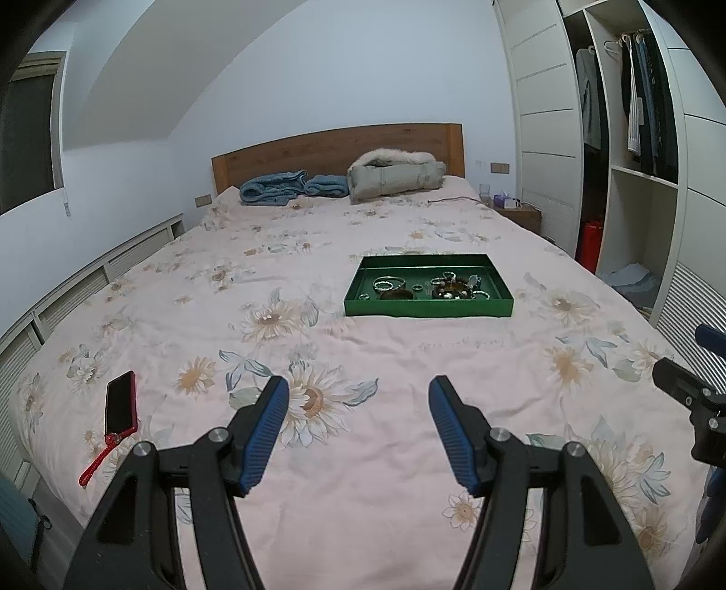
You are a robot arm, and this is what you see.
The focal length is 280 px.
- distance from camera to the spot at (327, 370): 37.9 cm
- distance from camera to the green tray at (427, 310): 46.2 cm
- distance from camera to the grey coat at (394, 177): 136.8 cm
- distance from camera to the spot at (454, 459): 7.7 cm
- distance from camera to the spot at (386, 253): 72.5 cm
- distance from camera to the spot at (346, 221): 114.1 cm
